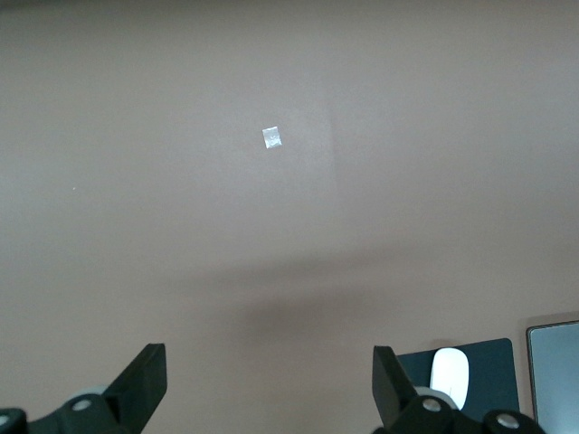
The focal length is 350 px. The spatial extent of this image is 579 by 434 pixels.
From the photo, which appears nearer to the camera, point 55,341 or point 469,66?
point 469,66

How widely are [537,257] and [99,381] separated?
0.751 m

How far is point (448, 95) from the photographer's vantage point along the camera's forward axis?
0.539 meters

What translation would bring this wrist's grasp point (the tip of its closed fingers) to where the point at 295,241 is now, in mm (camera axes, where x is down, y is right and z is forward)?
(-29, 15, 396)

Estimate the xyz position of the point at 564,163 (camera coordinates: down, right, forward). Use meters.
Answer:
(-0.091, 0.431, 0.549)

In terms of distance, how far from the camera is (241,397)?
1.918ft

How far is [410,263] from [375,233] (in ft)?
0.245

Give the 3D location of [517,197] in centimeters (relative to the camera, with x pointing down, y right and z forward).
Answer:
(-3.7, 35.8, 55.4)

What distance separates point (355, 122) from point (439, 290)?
0.991 feet

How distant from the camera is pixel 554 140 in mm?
546

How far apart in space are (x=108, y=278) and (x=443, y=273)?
54.4cm

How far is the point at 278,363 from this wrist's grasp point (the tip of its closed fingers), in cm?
45.0

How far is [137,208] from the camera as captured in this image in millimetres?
554

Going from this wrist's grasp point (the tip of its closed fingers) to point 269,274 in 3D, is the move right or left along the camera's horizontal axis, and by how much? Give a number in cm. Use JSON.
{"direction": "left", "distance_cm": 2.7}

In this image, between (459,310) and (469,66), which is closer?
(469,66)

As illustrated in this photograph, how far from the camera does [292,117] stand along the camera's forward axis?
0.542 meters

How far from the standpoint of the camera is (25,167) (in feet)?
1.797

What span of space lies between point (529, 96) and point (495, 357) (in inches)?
16.67

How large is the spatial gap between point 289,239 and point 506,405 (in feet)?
1.513

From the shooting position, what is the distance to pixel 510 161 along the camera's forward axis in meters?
0.549

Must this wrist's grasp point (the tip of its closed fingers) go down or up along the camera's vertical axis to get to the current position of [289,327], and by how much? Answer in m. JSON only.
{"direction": "down", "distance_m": 0.113}

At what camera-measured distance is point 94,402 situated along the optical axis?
105 mm

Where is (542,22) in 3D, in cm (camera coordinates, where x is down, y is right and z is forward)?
(-30.2, 37.9, 52.8)

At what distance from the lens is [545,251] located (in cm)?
56.2
